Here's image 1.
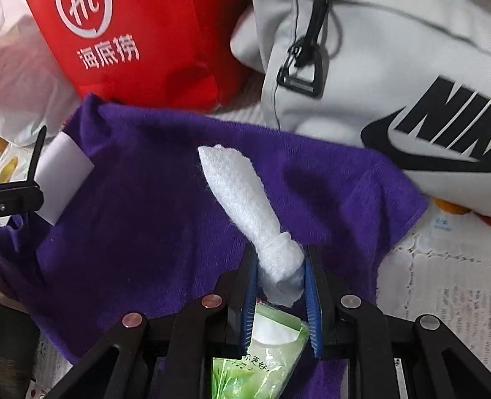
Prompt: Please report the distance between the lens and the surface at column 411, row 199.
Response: 135 millimeters

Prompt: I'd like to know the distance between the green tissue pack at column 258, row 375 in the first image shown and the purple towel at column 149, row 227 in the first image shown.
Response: 137 millimeters

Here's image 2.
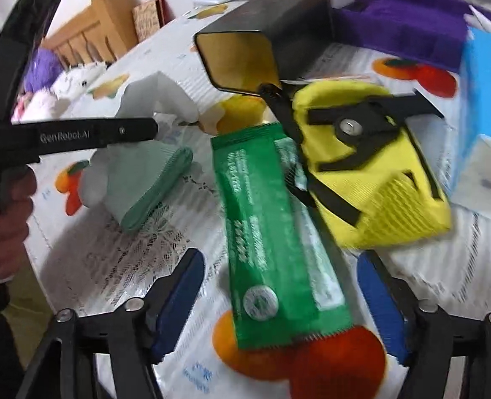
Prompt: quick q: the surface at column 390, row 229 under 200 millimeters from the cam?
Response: yep

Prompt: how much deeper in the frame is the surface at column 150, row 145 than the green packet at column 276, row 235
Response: 55 millimeters

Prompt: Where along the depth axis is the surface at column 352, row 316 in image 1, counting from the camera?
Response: 67 millimeters

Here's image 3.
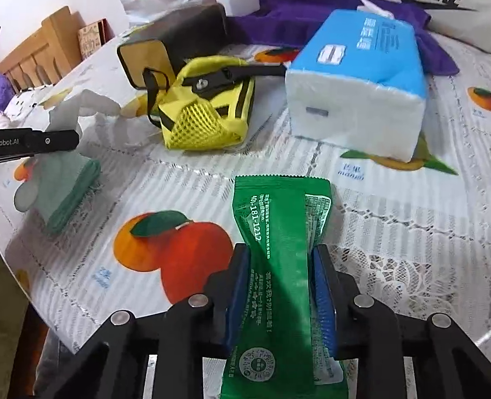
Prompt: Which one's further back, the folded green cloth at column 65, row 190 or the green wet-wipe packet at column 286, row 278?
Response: the folded green cloth

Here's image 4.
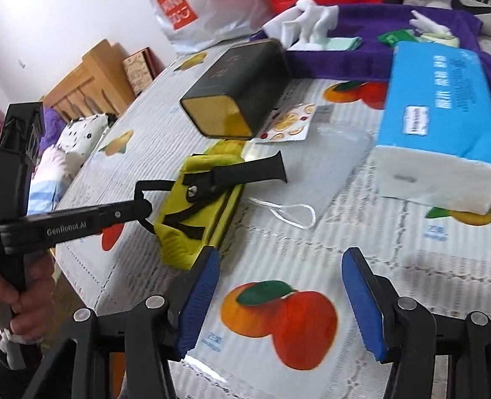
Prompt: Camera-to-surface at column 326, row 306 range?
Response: 151 millimeters

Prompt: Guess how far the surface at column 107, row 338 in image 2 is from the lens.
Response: 65 millimeters

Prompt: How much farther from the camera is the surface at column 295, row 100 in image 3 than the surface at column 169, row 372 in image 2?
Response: 45 millimeters

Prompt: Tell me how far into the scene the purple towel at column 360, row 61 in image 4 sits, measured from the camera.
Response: 238 millimeters

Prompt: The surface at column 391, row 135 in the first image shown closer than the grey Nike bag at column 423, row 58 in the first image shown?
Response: nope

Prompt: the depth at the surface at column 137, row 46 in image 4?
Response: 804 millimeters

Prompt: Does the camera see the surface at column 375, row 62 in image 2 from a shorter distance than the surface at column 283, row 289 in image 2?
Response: nope

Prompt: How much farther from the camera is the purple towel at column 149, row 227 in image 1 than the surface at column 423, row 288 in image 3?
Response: 93 millimeters

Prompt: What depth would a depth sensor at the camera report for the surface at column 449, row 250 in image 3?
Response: 112 millimeters

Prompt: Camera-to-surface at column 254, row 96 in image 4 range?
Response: 253 millimeters

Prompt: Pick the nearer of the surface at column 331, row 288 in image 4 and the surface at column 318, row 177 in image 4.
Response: the surface at column 331, row 288 in image 4

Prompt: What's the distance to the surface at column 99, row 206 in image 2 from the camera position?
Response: 191 millimeters

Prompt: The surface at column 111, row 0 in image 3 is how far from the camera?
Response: 602 millimeters

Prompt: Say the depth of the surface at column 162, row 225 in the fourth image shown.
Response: 216 millimeters

